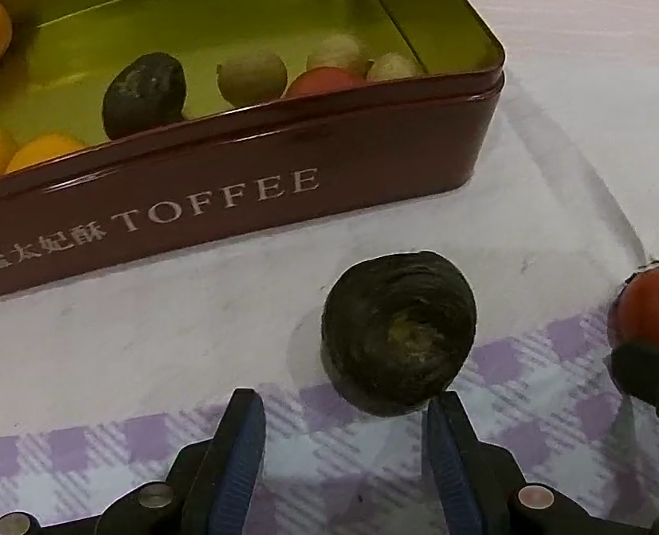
Now find how far the maroon TOFFEE tin seen at (180, 207) is from the dark wrinkled fruit seen at (398, 334). (Unit: centimeters) No need to be exact. -> 7
Could you work out the distance between the spot at (413, 182) and the spot at (178, 350), in centimeters? No need to be exact. -> 9
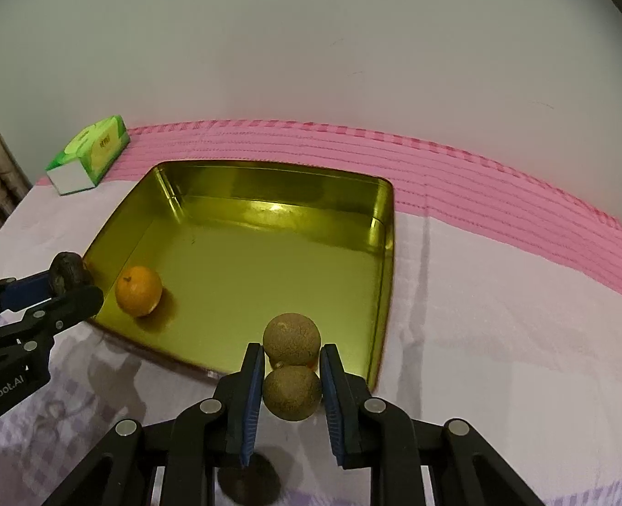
Now find how far the dark fruit seen at (249, 486) is from the spot at (82, 245). (Unit: centimeters) No need to be exact. -> 31
Could you work out the distance between the spot at (244, 78) and the spot at (498, 207), in centimeters? No need to be exact. -> 38
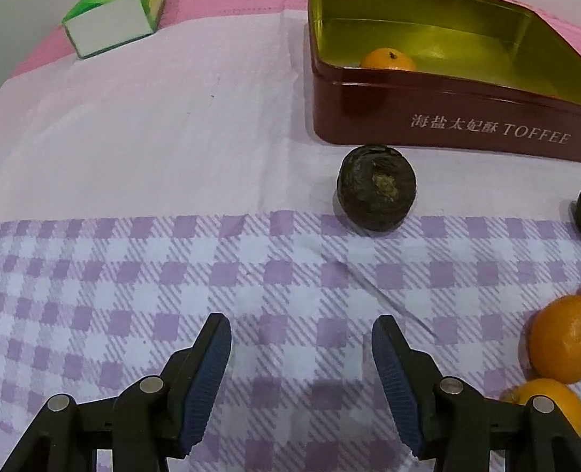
Now find how far the dark wrinkled fruit seen at (376, 192) is from the toffee tin seen at (458, 124). (Unit: centimeters) No need to be exact. -> 8
Could you work out the distance between the spot at (142, 189) and the spot at (570, 261), in centimeters? No need to be exact. -> 26
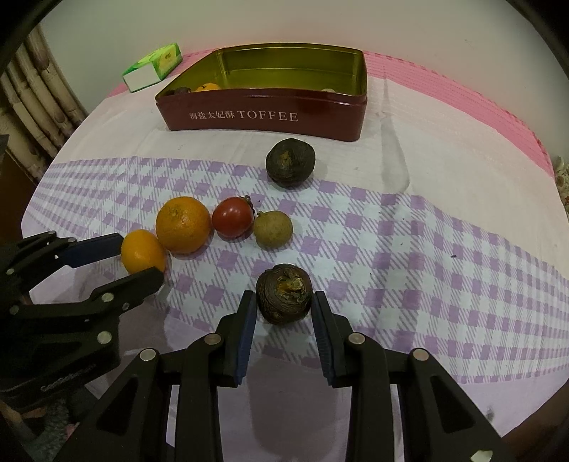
Now find how far the spot at (275, 80) is from the spot at (283, 285). (Unit: centimeters) No need to be exact. -> 29
Could you work out the distance between the spot at (262, 403) and the dark fruit seen at (283, 293), in centimeters? No need to be exact. -> 8
